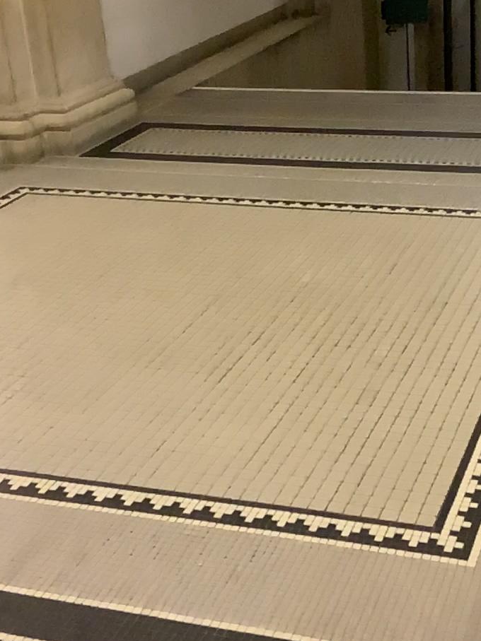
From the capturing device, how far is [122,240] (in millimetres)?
4634

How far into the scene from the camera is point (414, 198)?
4.81 m

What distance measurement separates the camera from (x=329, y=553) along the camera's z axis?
257cm

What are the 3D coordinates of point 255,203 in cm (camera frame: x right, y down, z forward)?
(7, -51, 493)

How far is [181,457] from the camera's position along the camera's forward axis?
119 inches

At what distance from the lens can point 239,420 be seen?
10.4 ft

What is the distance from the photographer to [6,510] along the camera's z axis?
288 centimetres

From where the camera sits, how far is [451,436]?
2981 millimetres

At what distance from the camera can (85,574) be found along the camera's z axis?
260cm

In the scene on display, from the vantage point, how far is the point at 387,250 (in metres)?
4.28

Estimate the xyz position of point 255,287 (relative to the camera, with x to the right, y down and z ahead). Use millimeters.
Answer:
(54, -117, 4050)
